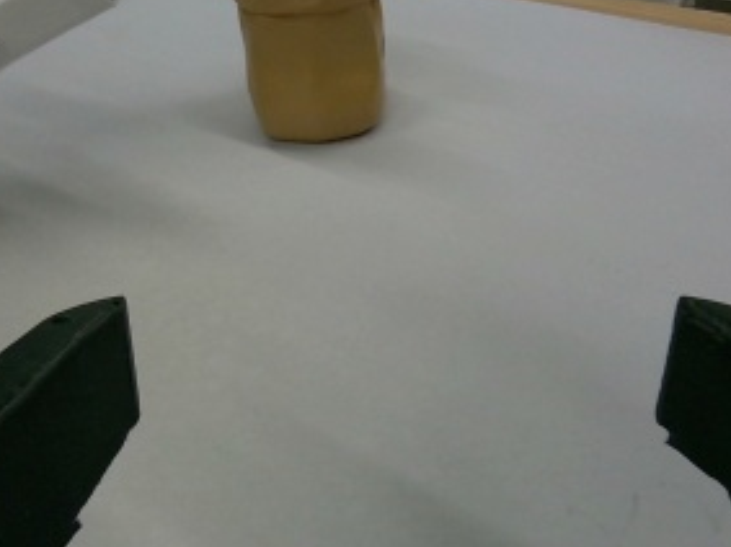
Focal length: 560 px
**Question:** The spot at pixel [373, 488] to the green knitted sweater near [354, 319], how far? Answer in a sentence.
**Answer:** I can't tell, because I don't see any green knitted sweater.

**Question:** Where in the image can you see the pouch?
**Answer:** [313, 52]

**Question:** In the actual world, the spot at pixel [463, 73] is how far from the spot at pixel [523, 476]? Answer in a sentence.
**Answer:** The distance of the spot at pixel [463, 73] from the spot at pixel [523, 476] is about 23.5 centimeters.

